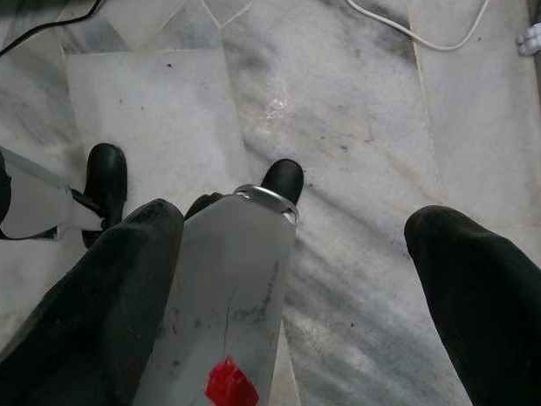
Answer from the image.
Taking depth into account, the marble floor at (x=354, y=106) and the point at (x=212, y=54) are 25.9 centimetres apart.
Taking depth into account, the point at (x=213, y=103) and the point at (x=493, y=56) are 47.3 centimetres apart.
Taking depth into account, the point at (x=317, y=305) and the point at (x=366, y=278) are 9.8 centimetres apart.
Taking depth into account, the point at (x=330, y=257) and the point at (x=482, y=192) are 28.2 centimetres apart.
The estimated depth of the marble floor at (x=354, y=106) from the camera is 59.8 centimetres.
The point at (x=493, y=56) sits 57.9 centimetres from the camera.
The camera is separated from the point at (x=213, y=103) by 60.3 centimetres.
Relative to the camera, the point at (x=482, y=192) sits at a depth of 60.4 centimetres.
